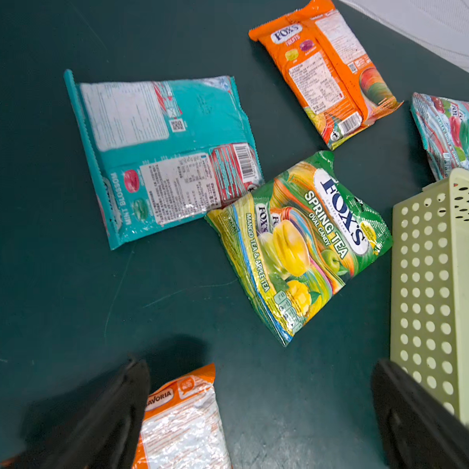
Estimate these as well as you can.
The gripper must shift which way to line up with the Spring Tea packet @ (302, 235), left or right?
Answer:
Right
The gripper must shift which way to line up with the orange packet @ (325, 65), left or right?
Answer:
Right
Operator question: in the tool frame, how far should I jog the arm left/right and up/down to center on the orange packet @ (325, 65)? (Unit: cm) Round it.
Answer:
8 centimeters to the right, then 11 centimeters up
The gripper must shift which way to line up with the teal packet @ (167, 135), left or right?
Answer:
Left
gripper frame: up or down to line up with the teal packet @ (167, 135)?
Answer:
Up
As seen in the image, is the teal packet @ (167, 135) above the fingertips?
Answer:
Yes
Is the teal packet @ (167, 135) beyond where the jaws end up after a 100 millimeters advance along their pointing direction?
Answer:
Yes
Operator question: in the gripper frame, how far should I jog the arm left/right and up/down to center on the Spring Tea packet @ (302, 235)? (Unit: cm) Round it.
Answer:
4 centimeters to the right, then 4 centimeters down
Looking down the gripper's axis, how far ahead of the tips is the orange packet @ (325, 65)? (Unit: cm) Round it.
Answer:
Roughly 30 centimeters
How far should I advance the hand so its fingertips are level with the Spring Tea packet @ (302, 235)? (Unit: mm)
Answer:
Roughly 165 millimeters
